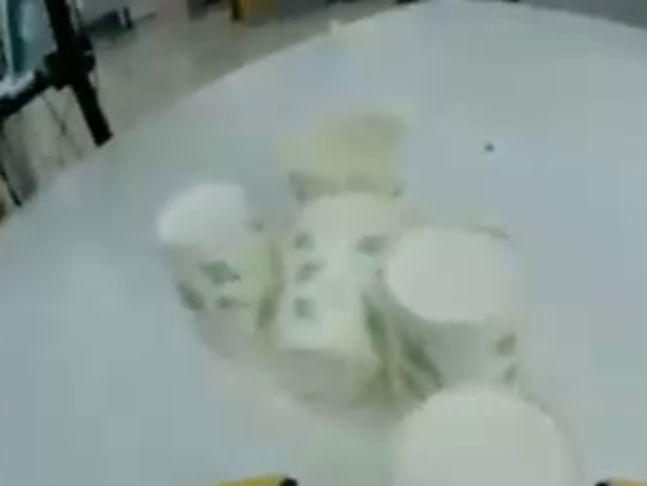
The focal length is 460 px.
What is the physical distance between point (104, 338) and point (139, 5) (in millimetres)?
5816

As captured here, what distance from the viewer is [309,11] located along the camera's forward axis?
468.4cm

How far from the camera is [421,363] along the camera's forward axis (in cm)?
15.5

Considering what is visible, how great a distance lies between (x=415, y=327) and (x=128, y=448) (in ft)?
0.607

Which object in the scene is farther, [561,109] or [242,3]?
[242,3]

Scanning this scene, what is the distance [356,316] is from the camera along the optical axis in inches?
7.55

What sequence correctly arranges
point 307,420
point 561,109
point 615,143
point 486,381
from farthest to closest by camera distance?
point 561,109 > point 615,143 > point 307,420 > point 486,381

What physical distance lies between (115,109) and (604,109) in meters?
3.962

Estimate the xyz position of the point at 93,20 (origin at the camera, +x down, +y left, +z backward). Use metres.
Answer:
(-2.739, 3.029, -4.728)

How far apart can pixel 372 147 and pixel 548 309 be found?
5.16 inches

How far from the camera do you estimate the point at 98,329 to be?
0.308 metres

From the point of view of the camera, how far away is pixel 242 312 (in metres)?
0.233

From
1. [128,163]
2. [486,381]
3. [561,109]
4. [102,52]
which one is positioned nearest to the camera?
[486,381]

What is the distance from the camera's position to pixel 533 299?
0.235 metres

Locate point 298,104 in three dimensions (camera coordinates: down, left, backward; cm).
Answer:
(-16.3, 3.5, -52.9)

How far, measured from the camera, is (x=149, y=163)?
0.508 metres

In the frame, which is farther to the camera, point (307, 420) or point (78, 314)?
point (78, 314)

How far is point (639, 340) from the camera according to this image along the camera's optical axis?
195 mm

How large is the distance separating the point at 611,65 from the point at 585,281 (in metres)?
0.435

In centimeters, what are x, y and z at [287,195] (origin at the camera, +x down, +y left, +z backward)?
(-3.9, 3.0, -37.4)

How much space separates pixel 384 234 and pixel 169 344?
0.159 metres

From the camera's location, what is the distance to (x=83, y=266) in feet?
1.244

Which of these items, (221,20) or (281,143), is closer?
(281,143)
